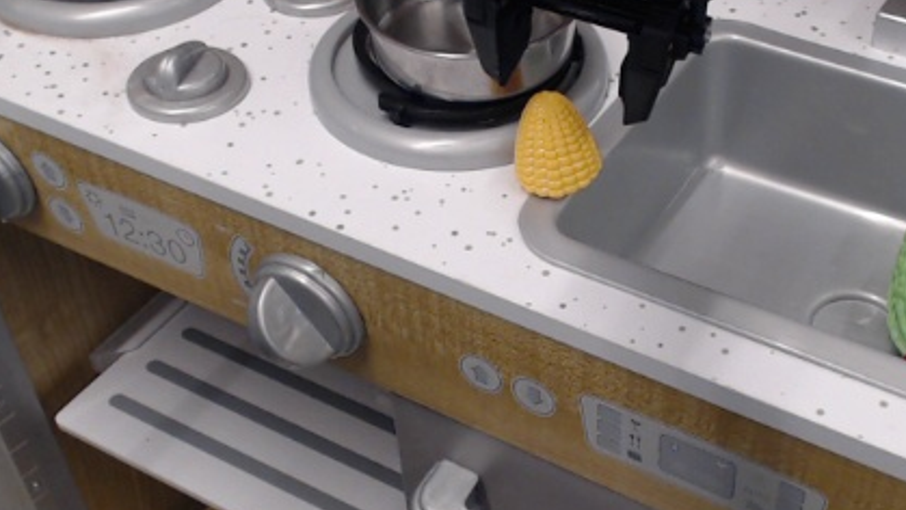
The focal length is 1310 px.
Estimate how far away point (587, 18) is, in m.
0.483
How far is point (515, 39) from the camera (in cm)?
51.8
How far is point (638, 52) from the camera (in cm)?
47.3
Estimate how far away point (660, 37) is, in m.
0.464
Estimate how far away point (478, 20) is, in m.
0.492
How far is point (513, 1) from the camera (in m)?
0.500
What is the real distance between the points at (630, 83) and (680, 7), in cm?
3.6
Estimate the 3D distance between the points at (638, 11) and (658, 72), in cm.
2.3
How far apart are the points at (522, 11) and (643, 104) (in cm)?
6.4
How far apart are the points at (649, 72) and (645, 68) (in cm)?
0.2
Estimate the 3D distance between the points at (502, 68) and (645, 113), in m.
0.060
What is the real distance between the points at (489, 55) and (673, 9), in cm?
8.0
